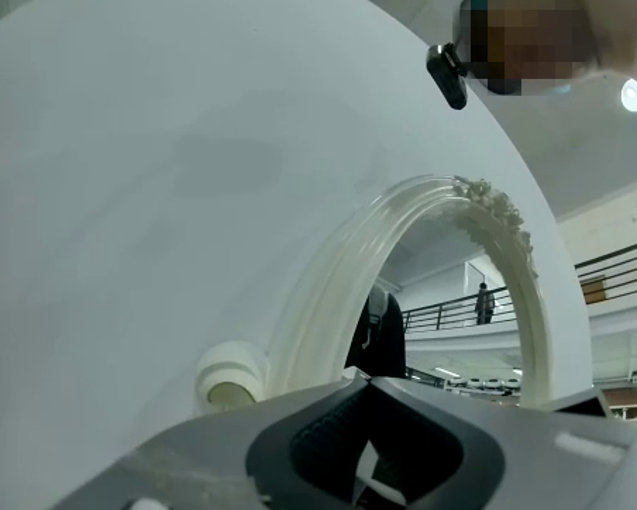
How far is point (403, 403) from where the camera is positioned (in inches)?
2.67

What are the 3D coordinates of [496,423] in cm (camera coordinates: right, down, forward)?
(5.4, 5.4, 4.0)

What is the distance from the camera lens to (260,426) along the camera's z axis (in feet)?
0.195

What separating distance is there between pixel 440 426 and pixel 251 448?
59mm

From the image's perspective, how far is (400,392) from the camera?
78 millimetres

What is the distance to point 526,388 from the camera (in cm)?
24.9

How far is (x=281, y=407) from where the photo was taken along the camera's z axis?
0.239 feet

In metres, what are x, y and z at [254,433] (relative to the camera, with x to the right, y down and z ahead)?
(-0.023, 0.055, 0.055)

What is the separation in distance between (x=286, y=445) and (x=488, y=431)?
0.061 meters

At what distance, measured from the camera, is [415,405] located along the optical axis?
6.5 centimetres

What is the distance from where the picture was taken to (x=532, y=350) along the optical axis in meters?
0.275

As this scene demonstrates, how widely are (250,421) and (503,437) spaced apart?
8.1 cm

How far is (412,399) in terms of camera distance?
0.229ft

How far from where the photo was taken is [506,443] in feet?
0.100

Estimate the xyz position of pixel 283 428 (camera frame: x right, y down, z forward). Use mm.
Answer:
(-14, 56, 58)
